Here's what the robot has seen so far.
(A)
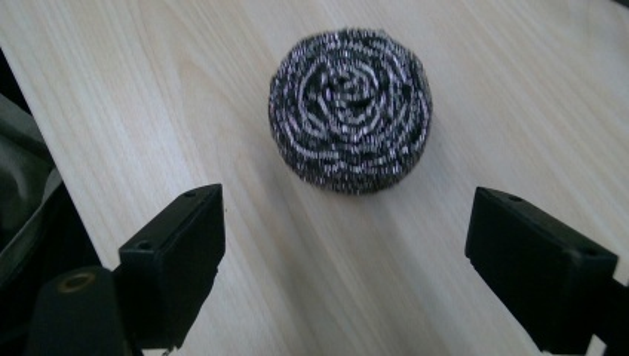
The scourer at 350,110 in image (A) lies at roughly 10.4 cm from the camera.
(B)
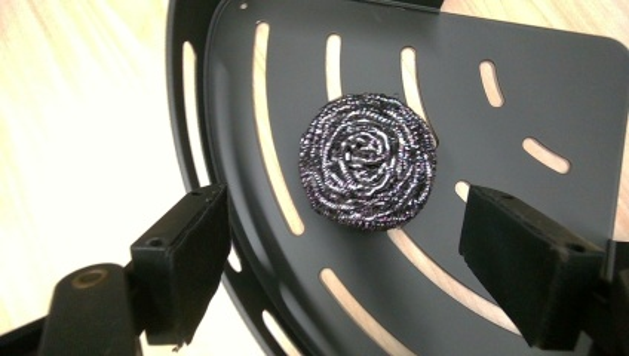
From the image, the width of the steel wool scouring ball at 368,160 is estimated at 5.6 cm.
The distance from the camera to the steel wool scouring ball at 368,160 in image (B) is 12.9 cm.
